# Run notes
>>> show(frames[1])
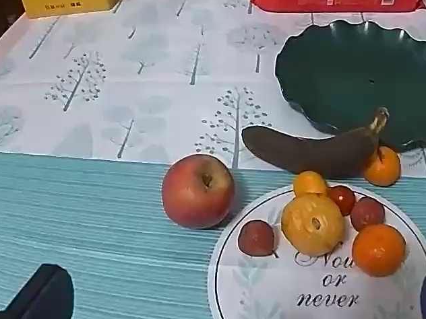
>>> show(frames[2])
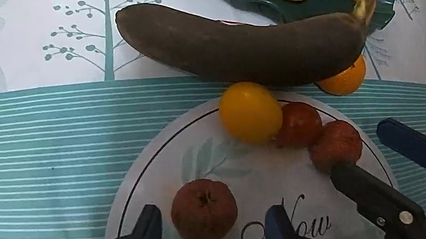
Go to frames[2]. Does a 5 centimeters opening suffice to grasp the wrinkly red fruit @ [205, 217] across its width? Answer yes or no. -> Yes
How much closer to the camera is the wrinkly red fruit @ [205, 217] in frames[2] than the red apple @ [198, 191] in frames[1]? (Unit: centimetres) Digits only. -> 22.3
